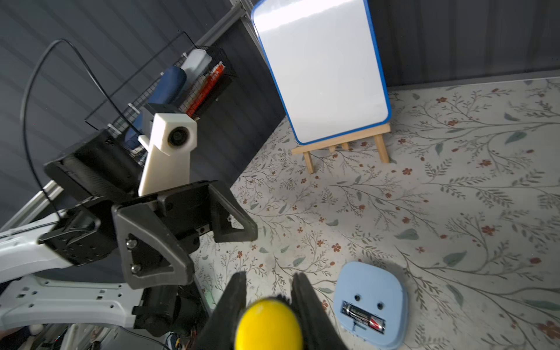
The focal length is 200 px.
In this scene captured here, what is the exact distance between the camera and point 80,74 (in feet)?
1.646

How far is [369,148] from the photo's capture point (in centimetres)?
48.2

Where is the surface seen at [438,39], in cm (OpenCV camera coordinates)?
(37.0, -27.2, 43.3)

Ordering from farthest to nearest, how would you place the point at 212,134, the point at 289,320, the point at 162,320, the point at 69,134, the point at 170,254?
the point at 212,134, the point at 69,134, the point at 162,320, the point at 170,254, the point at 289,320

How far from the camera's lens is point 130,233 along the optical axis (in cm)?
14.6

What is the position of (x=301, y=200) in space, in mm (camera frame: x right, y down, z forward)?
(76, 70, 505)

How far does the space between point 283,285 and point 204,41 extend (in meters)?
0.699

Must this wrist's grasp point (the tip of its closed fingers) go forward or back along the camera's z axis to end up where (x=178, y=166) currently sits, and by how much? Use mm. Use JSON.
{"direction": "forward", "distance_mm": 96}

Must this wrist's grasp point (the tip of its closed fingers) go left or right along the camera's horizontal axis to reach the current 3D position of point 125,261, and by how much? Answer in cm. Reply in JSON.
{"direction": "left", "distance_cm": 11.2}

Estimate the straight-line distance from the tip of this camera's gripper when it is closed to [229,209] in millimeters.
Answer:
107

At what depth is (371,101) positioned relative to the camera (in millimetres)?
374

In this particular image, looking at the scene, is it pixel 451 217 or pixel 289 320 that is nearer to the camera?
pixel 289 320

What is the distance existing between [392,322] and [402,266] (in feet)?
0.298

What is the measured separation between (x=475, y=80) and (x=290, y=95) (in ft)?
1.331

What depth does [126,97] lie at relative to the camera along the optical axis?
56.1cm

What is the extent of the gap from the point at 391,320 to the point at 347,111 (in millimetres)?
329

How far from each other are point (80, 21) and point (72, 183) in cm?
52.9

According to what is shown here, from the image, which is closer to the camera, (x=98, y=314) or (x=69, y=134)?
(x=98, y=314)

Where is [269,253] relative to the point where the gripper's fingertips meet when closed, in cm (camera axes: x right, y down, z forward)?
(-0.5, 12.9, 36.7)

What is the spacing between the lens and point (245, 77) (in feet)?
2.498

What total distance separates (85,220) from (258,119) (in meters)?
0.678

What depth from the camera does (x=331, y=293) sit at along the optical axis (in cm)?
34.3

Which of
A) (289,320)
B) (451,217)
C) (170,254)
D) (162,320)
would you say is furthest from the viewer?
(162,320)

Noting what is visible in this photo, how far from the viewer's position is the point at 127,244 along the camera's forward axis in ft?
0.479

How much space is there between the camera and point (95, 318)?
34.3 cm

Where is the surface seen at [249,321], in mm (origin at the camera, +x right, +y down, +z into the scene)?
(-7, 43, 61)

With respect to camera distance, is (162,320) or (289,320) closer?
(289,320)
